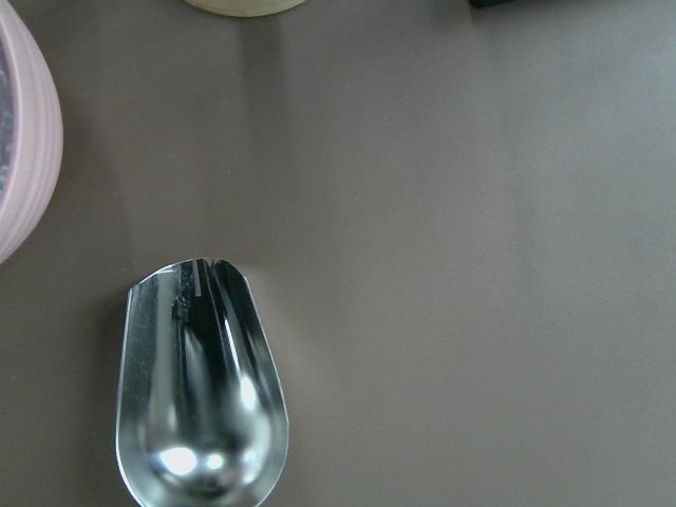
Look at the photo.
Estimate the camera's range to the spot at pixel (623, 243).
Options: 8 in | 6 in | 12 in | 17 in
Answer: 12 in
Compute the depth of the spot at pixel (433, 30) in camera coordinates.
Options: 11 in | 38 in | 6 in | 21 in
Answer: 11 in
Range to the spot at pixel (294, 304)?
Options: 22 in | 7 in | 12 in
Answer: 12 in
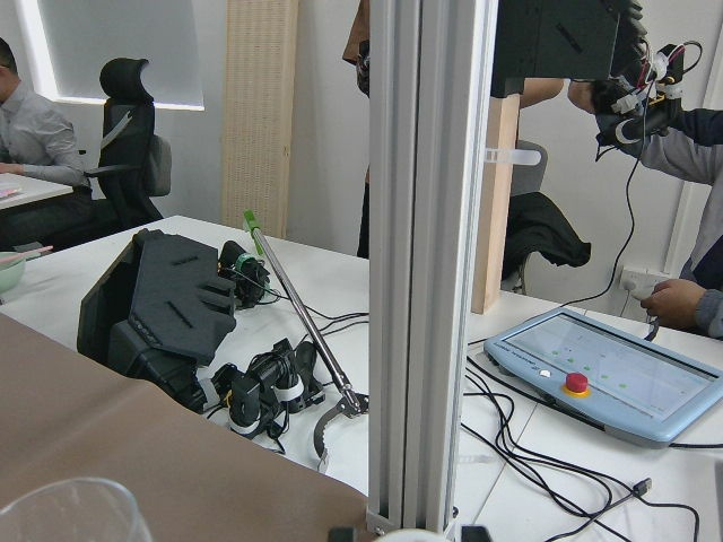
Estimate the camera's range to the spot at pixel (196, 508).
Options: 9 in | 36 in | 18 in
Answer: 18 in
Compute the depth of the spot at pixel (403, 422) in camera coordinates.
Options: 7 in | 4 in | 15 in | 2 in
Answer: 15 in
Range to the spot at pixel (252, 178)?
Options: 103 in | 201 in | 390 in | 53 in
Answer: 103 in
